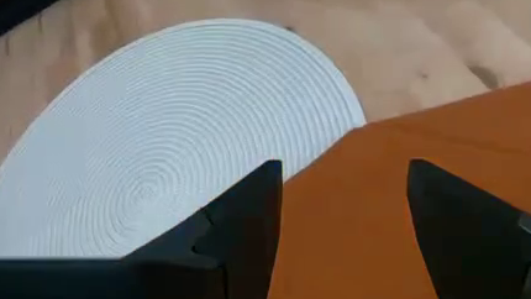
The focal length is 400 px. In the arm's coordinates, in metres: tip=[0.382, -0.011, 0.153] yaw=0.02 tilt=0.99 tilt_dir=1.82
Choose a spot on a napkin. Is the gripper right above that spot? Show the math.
Napkin: at (383, 195)
Going straight down, the gripper lands at: (411, 276)
Gap right in the image ≈ -0.010 m
Gap up in the image ≈ 0.048 m
Image right, in the arm's axes = (cos(yaw), sin(yaw)) = (cos(0.02), sin(0.02)) = (1.000, 0.020)
Image up, in the arm's axes = (-sin(yaw), cos(yaw)) = (-0.020, 1.000)
Move = gap right * image right + gap up * image up = -0.010 * (1.000, 0.020) + 0.048 * (-0.020, 1.000) = (-0.011, 0.048) m
Goal = tip + move = (0.382, -0.011) + (-0.011, 0.048) = (0.371, 0.037) m
Length of the move = sqrt((-0.011)^2 + 0.048^2) = 0.049 m
Lined up (within 0.02 m)? 0.049 >= 0.02, so no
